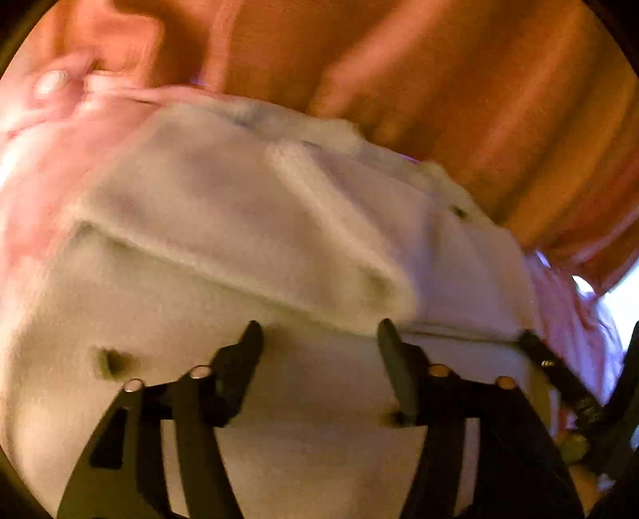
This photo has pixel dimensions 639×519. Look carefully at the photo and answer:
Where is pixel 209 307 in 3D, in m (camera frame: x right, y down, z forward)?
(-0.064, 0.029, 0.128)

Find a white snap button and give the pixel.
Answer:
[50,82]

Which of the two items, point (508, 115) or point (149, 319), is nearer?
point (149, 319)

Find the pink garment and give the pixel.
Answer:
(48, 168)

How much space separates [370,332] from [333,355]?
0.03 m

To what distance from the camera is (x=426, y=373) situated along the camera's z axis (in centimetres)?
7.3

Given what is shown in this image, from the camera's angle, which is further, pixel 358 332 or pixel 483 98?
pixel 483 98

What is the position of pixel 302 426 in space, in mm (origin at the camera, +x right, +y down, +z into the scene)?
(-10, 88, 106)

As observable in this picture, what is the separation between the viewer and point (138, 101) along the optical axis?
0.22m

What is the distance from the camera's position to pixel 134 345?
0.328 feet

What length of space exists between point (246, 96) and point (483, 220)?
379 millimetres

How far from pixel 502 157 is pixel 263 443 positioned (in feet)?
1.33

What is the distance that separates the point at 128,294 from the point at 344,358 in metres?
0.14

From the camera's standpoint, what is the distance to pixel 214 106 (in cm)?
23.2

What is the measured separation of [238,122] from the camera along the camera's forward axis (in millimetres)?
229

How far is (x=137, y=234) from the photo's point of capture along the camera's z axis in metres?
0.12

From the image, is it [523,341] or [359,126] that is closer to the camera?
[523,341]

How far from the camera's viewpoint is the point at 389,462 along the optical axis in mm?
100

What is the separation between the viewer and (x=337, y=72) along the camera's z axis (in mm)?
255
